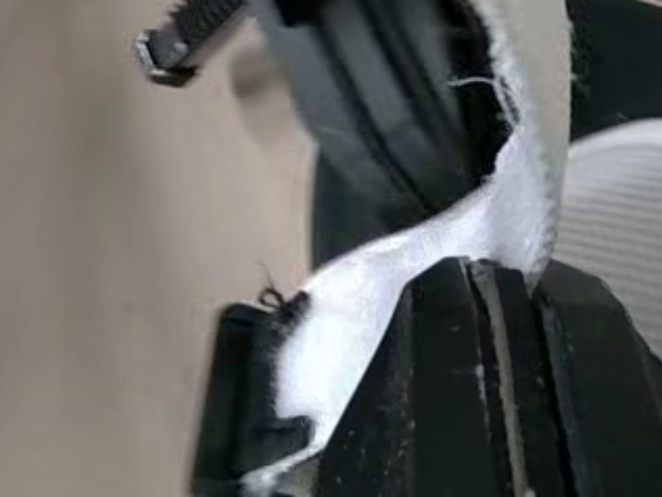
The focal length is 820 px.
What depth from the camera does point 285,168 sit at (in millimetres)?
191

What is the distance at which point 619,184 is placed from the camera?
114mm

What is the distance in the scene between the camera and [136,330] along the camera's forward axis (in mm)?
202

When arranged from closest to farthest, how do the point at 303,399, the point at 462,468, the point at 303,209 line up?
the point at 462,468 < the point at 303,399 < the point at 303,209

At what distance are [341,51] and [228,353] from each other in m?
0.049

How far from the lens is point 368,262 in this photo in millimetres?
116

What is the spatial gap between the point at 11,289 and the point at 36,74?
62 mm

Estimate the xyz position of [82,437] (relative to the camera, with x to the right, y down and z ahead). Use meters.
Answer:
(-0.059, 0.045, 0.203)

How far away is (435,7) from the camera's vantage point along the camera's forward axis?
12.4 centimetres

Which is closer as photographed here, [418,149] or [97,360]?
[418,149]

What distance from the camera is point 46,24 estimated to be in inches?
9.47

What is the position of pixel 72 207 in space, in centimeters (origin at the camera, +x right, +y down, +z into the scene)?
(-6.7, -1.1, 22.0)

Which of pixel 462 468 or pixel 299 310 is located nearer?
pixel 462 468

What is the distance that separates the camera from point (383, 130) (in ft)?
0.409

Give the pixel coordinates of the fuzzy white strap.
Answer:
(506, 53)

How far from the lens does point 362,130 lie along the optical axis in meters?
0.125

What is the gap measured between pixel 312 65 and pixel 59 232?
116 mm

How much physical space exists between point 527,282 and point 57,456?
153 mm
